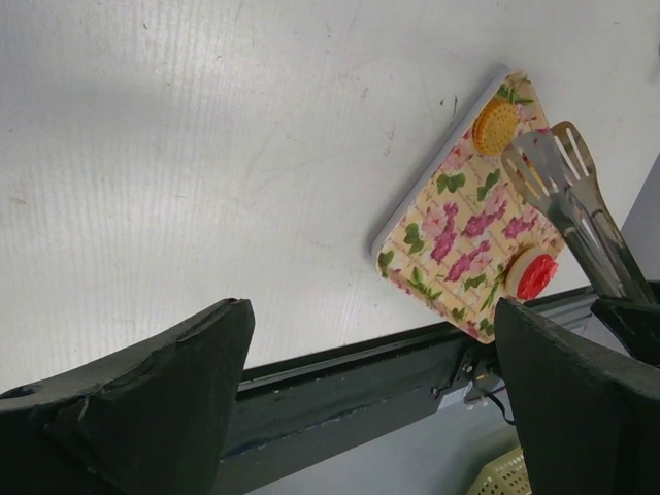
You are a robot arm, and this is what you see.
Depth reading at the pale basket @ <499, 475>? Roughly is fine.
Answer: 0.82 m
Depth of the spot at <58, 430> from the viewer? Roughly is fine.
Answer: 0.06 m
Which one's further back, the spot at <537, 457> or the spot at <388, 401>?
Answer: The spot at <388, 401>
Compute the depth of the spot at <231, 400> in camera coordinates. Roughly is fine.
Answer: 0.14 m
distance camera the spot at <134, 254>
Roughly is fine.
Answer: 0.28 m
Which is farther from the spot the photo was taken from, the spot at <531, 471> or the spot at <270, 453>?
Answer: The spot at <270, 453>
In the actual world, the spot at <270, 453> is how far from the pale basket @ <499, 475>? Roughly is fine.
Answer: 0.59 m
Can you estimate how far the spot at <388, 401> is from the spot at <537, 457>? Roughly is fine.
Answer: 0.44 m
